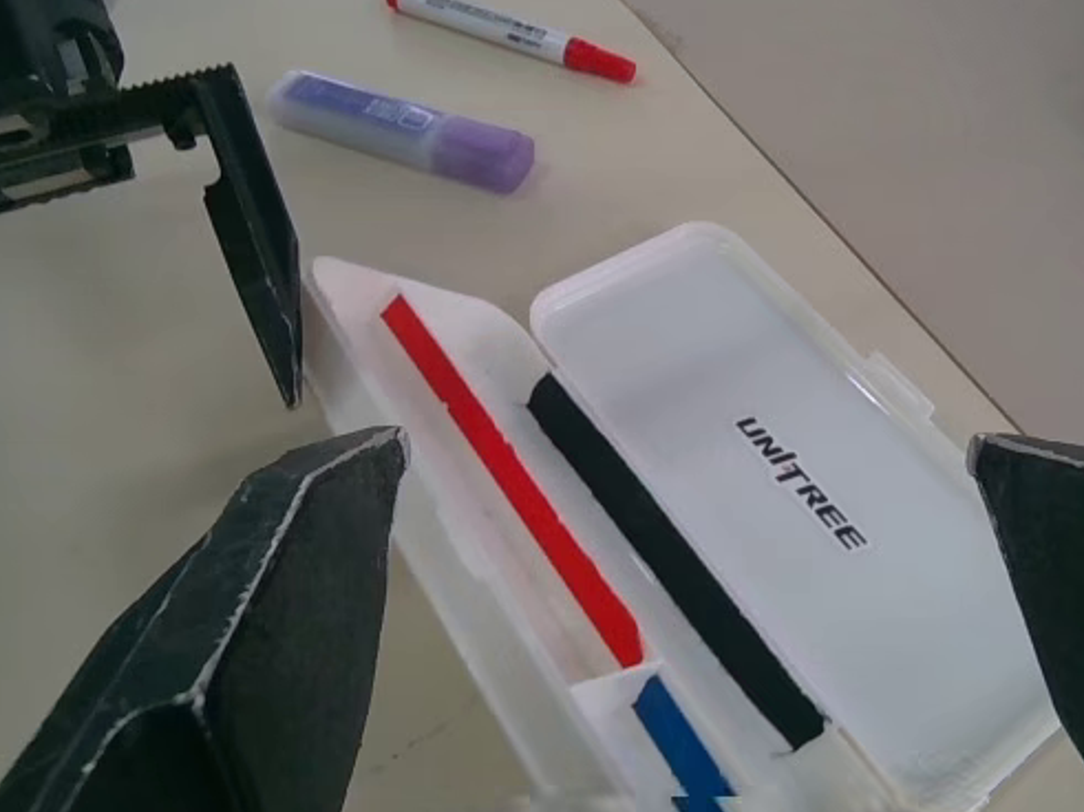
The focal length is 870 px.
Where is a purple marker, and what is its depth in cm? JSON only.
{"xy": [405, 126], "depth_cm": 33.5}
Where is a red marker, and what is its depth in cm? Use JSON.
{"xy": [508, 27], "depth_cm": 39.4}
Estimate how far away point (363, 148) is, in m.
0.343
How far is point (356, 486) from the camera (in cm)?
8.6
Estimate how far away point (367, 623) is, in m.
0.086
